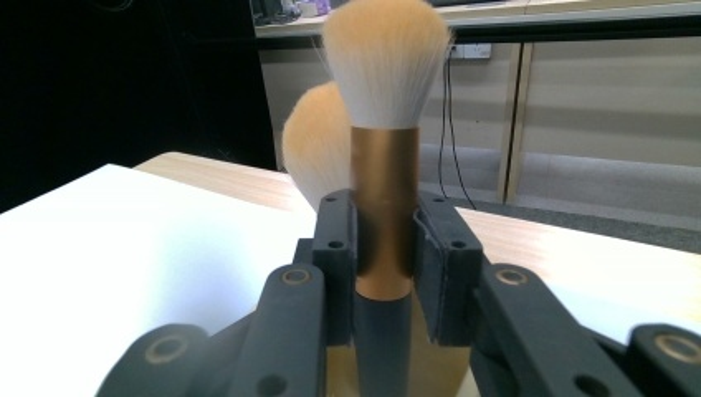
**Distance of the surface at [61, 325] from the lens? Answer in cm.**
In this image, the depth of the surface at [61, 325] is roughly 28.9 cm.

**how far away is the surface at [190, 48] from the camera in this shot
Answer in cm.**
The z-distance from the camera to the surface at [190, 48] is 132.4 cm.

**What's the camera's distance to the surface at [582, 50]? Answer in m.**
The camera is separated from the surface at [582, 50] by 1.085 m.

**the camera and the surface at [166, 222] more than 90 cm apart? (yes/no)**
No

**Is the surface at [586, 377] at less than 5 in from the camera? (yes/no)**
Yes

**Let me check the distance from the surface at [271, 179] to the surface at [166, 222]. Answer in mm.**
Measured point to point, the surface at [271, 179] and the surface at [166, 222] are 150 mm apart.

